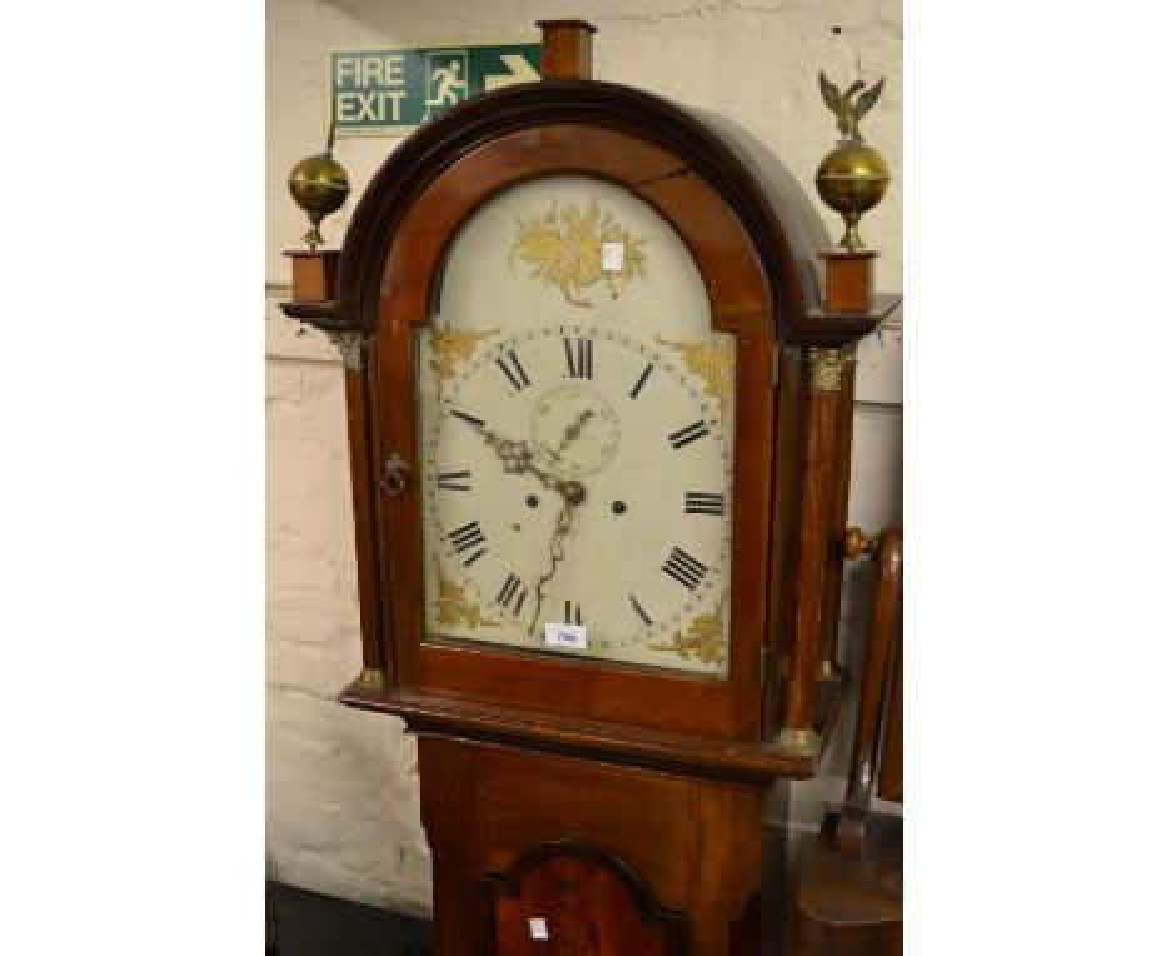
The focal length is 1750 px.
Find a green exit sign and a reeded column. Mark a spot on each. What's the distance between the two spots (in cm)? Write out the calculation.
Green exit sign: at (421, 83), depth ≈ 210.8 cm
Reeded column: at (814, 539), depth ≈ 166.3 cm
Difference in the image plane ≈ 67.7 cm
Depth difference = 210.8 - 166.3 = 44.5 cm
Distance = √(difference in the image plane² + depth difference²) = √(67.7² + 44.5²) = 81.0 cm
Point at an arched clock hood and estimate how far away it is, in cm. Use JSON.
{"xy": [619, 111], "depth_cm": 161.5}
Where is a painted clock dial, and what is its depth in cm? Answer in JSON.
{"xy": [579, 436], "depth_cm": 171.2}
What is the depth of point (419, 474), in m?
1.784
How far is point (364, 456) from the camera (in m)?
1.793
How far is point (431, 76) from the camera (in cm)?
210.0
